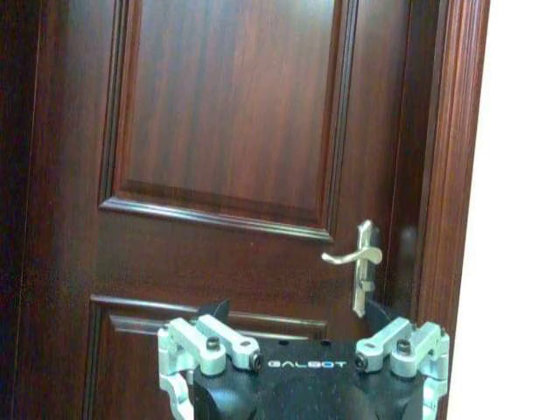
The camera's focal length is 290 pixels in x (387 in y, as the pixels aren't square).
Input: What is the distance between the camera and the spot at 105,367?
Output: about 54.1 centimeters
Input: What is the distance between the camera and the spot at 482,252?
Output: about 51.8 centimeters
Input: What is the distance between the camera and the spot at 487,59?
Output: about 51.1 centimeters
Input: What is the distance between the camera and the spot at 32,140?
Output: about 49.7 centimeters
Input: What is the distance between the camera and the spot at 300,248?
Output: about 57.4 centimeters
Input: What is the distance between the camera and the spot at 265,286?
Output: about 57.0 centimeters
